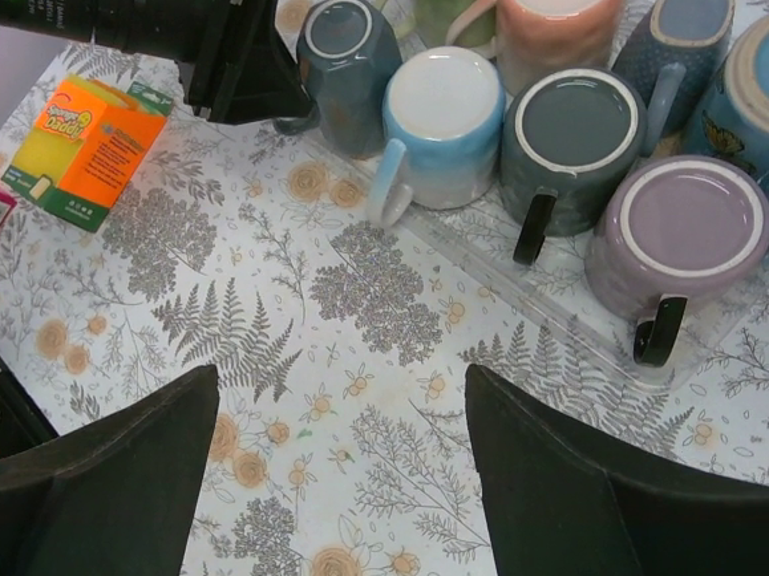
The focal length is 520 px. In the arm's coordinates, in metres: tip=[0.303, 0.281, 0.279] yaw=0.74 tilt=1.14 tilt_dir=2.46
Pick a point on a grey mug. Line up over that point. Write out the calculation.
Grey mug: pixel (348, 51)
Where the gripper would land: (449, 415)
Gap right in the image ≈ -0.042 m
Gap up in the image ≈ 0.235 m
Image right, in the arm's axes = (cos(yaw), sin(yaw)) = (cos(0.74), sin(0.74)) = (0.738, 0.674)
Image up, in the arm's axes = (-sin(yaw), cos(yaw)) = (-0.674, 0.738)
Move = gap right × image right + gap up × image up = -0.042 × (0.738, 0.674) + 0.235 × (-0.674, 0.738) = (-0.189, 0.145) m
Goal = tip + move = (0.303, 0.281) + (-0.189, 0.145) = (0.114, 0.426) m
Distance to move = √((-0.189)² + 0.145²) = 0.238 m
Lined up to begin with (within 0.02 m)? 0.238 ≥ 0.02, so no
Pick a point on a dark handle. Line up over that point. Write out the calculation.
Dark handle: pixel (655, 339)
Where the gripper would land: (449, 415)
Gap right in the image ≈ 0.131 m
Gap up in the image ≈ 0.041 m
Image right, in the arm's axes = (cos(yaw), sin(yaw)) = (cos(0.74), sin(0.74)) = (0.738, 0.674)
Image up, in the arm's axes = (-sin(yaw), cos(yaw)) = (-0.674, 0.738)
Move = gap right × image right + gap up × image up = 0.131 × (0.738, 0.674) + 0.041 × (-0.674, 0.738) = (0.069, 0.119) m
Goal = tip + move = (0.303, 0.281) + (0.069, 0.119) = (0.372, 0.400) m
Distance to move = √(0.069² + 0.119²) = 0.138 m
Lined up to begin with (within 0.02 m)? 0.138 ≥ 0.02, so no
